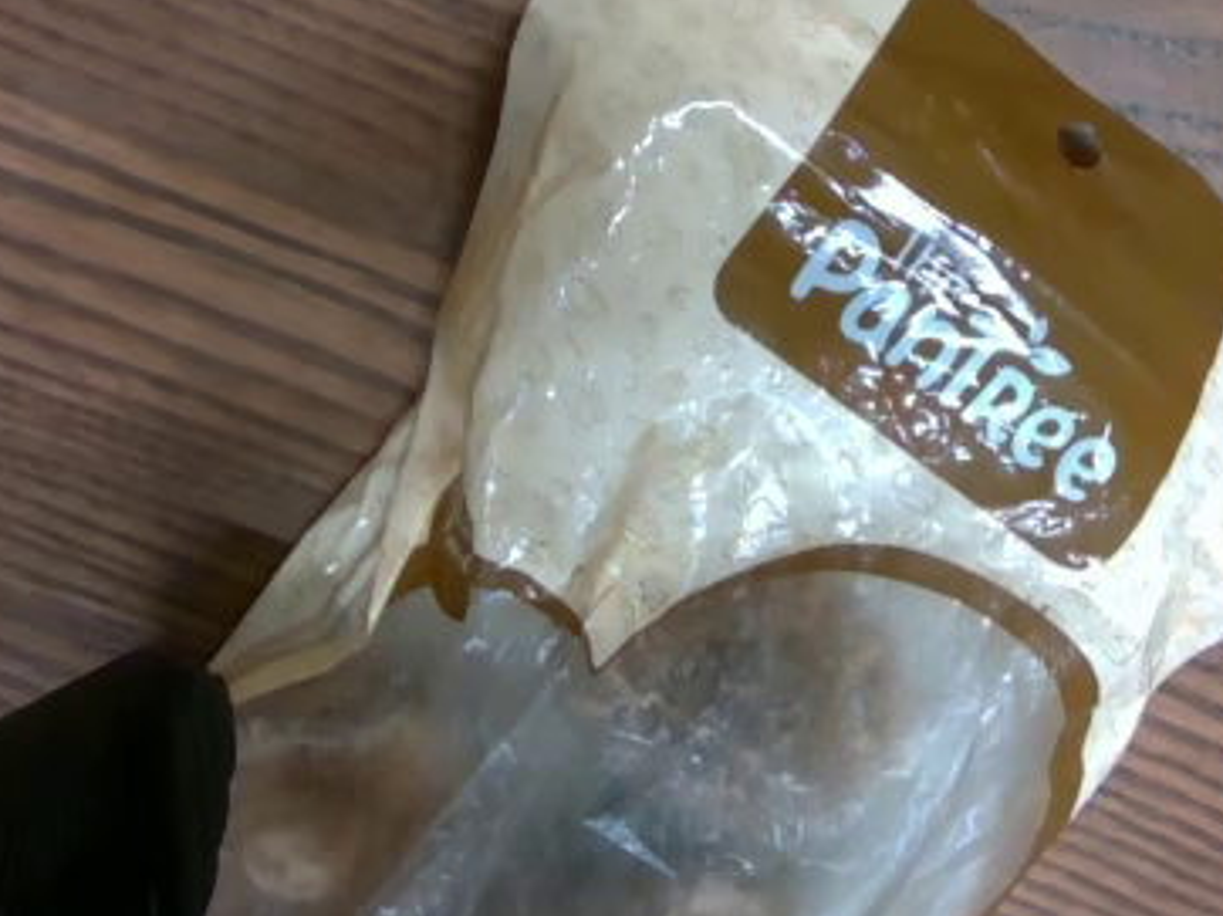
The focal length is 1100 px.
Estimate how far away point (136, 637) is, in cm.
17.1
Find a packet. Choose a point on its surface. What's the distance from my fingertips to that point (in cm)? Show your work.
Where the fingertips would meet: pixel (726, 716), depth ~ 9.5 cm
Packet: pixel (893, 430), depth ~ 15.2 cm
Forward = object depth - fingertip depth = 15.2 - 9.5 = 5.7 cm
Right of the fingertips ~ 2.2 cm
Down from the fingertips ~ -1.9 cm
Distance = sqrt(forward**2 + right**2 + down**2) = sqrt(5.7**2 + 2.2**2 + (-1.9)**2) = 6.4 cm
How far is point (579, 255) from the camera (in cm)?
14.4
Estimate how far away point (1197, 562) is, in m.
0.166
